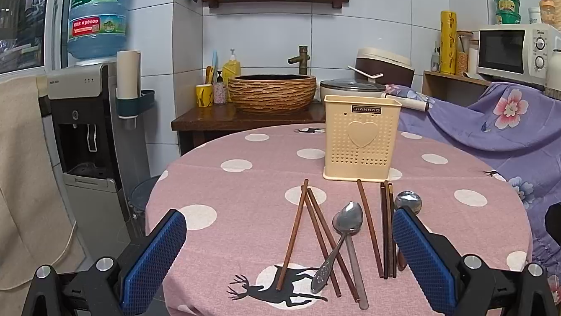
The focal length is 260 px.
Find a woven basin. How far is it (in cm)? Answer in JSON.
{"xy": [263, 94], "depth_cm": 95.7}
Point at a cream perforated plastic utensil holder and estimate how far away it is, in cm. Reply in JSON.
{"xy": [361, 126], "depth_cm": 45.0}
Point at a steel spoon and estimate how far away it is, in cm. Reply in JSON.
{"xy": [349, 219], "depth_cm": 33.1}
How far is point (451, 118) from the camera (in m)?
0.876
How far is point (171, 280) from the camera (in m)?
0.241
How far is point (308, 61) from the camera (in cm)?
134.6
